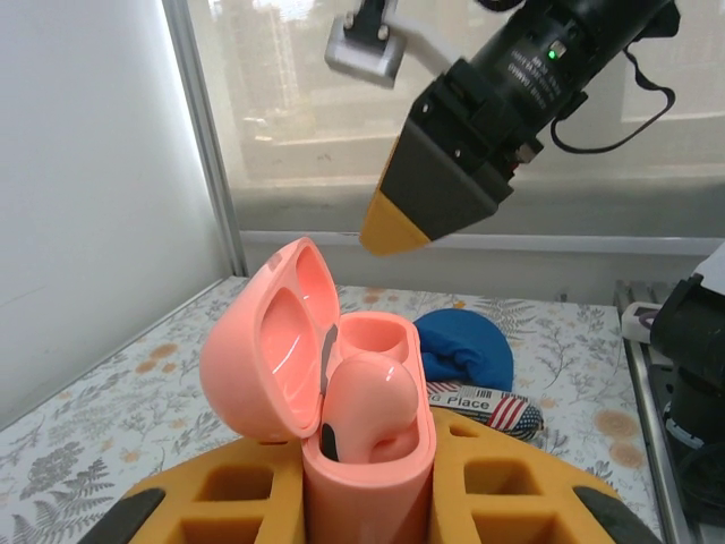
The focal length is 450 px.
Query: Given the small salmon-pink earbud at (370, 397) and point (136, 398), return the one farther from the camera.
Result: point (136, 398)
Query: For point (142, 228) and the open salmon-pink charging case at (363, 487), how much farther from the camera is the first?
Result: roughly 72.7 centimetres
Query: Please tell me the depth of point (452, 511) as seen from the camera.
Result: roughly 6.2 centimetres
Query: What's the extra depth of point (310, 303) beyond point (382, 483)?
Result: roughly 3.6 centimetres
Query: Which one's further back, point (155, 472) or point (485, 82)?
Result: point (155, 472)
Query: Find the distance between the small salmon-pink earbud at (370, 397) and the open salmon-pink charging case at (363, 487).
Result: roughly 1.3 centimetres
